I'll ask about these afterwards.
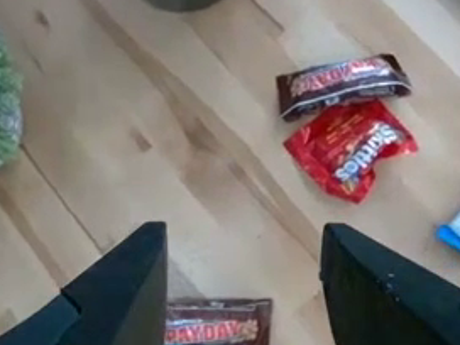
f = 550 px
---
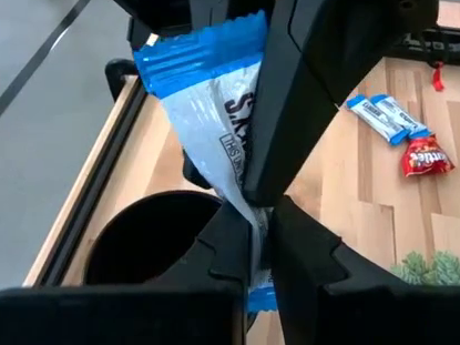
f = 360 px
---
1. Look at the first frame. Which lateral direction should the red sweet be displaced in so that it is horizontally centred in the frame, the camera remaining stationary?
Left.
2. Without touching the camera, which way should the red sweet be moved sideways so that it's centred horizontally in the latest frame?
Left.
